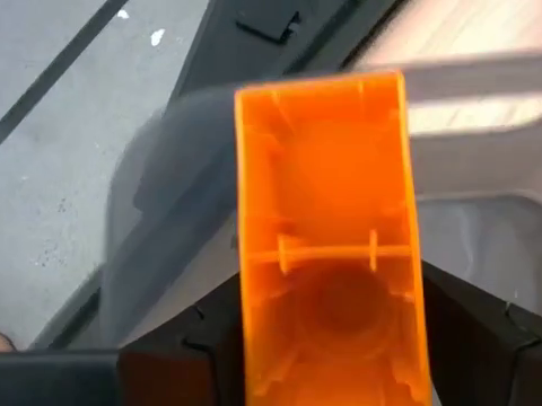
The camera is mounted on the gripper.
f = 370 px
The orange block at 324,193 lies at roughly 87mm from the camera.
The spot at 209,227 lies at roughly 152mm from the camera.
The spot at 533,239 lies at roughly 123mm from the camera.
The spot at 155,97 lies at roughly 1144mm from the camera.
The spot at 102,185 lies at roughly 1115mm from the camera.
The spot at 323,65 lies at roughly 142mm from the camera.
